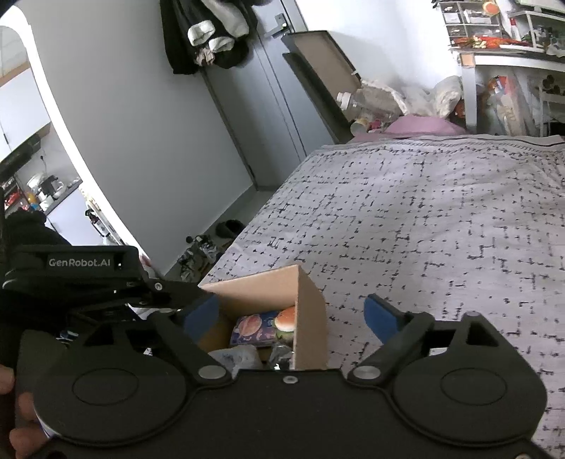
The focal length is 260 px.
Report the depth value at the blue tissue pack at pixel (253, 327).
Around 34.2 cm
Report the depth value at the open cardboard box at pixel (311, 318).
Around 27.6 cm
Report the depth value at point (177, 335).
Around 7.1 cm
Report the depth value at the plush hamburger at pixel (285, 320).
Around 31.0 cm
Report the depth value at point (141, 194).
Around 122.1 cm
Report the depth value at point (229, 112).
Around 155.8 cm
